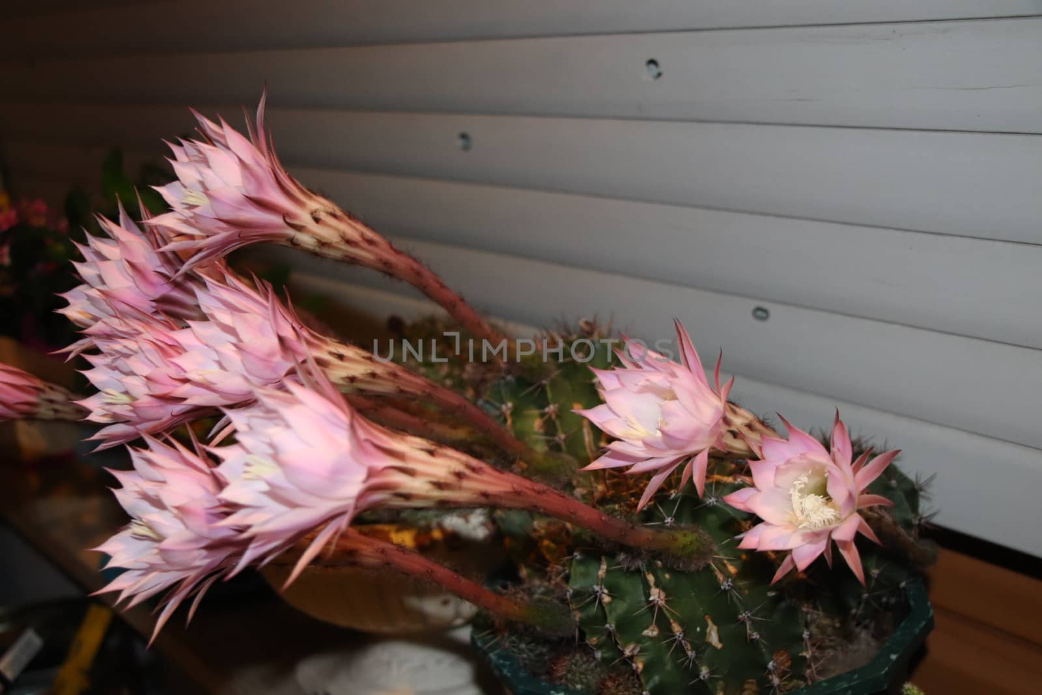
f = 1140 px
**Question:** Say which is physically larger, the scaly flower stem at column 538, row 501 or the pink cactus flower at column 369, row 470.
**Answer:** pink cactus flower

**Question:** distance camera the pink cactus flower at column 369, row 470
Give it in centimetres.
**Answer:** 41.7

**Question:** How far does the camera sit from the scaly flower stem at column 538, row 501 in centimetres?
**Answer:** 47.1

